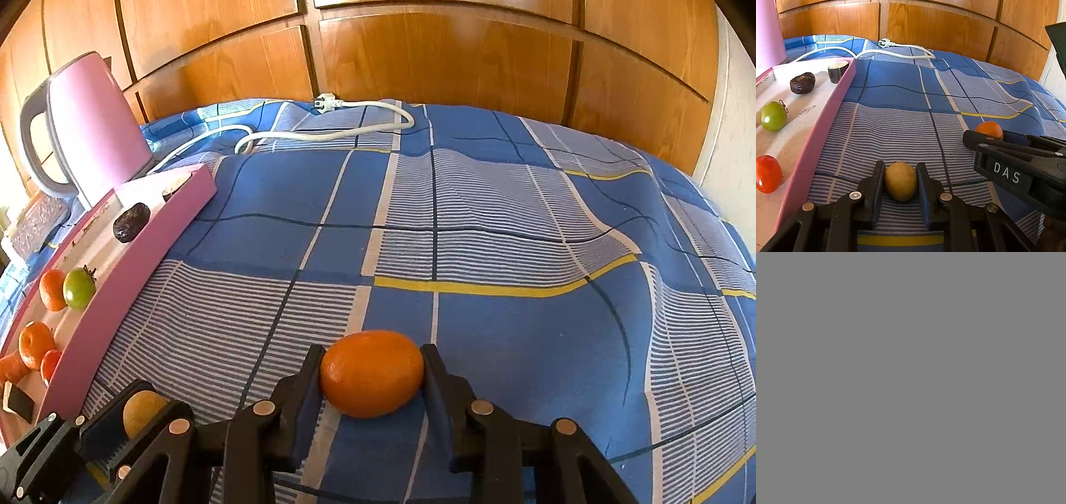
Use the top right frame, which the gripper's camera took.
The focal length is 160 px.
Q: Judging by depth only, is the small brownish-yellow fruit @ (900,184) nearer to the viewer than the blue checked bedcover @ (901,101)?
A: yes
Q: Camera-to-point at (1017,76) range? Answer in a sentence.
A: The distance between the lens and the point at (1017,76) is 0.412 m.
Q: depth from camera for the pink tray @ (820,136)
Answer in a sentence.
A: The camera is separated from the pink tray @ (820,136) by 0.114 m.
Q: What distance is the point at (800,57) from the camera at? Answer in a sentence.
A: The estimated depth of the point at (800,57) from the camera is 0.288 m.
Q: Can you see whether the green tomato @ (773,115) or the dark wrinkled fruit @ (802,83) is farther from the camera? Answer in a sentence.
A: Ranking the green tomato @ (773,115) and the dark wrinkled fruit @ (802,83) by depth, the farther comes out as the dark wrinkled fruit.
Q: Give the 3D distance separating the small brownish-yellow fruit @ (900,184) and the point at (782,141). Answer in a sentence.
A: Taking depth into account, the small brownish-yellow fruit @ (900,184) and the point at (782,141) are 0.128 m apart.
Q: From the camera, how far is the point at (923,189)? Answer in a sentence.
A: The range from the camera to the point at (923,189) is 0.086 m.
